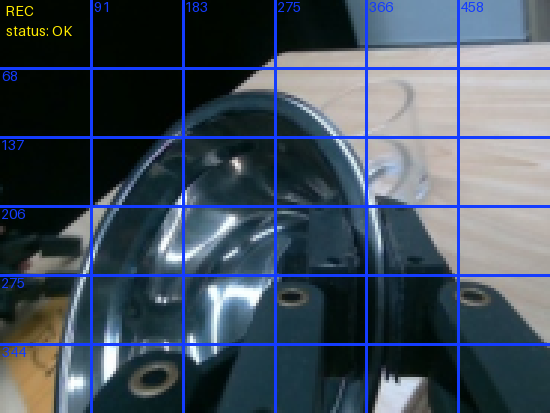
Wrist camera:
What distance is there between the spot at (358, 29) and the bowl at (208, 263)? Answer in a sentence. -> Going straight from the spot at (358, 29) to the bowl at (208, 263) covers 1.845 m.
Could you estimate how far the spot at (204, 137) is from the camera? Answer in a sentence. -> The estimated depth of the spot at (204, 137) from the camera is 0.167 m.
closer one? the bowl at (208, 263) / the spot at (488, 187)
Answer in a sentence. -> Comparing how far the bowl at (208, 263) and the spot at (488, 187) are from the camera, the nearer is the bowl at (208, 263).
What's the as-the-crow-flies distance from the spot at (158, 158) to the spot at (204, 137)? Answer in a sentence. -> The distance from the spot at (158, 158) to the spot at (204, 137) is 0.022 m.
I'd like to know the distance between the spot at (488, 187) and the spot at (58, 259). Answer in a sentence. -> The Euclidean distance from the spot at (488, 187) to the spot at (58, 259) measures 0.470 m.
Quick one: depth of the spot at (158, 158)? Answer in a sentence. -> The spot at (158, 158) lies at roughly 0.174 m from the camera.
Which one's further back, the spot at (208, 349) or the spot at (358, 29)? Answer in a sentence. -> Comparing the spot at (208, 349) with the spot at (358, 29), the object at greater depth is the spot at (358, 29).
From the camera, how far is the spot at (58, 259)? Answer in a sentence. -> The spot at (58, 259) has a depth from the camera of 0.512 m.
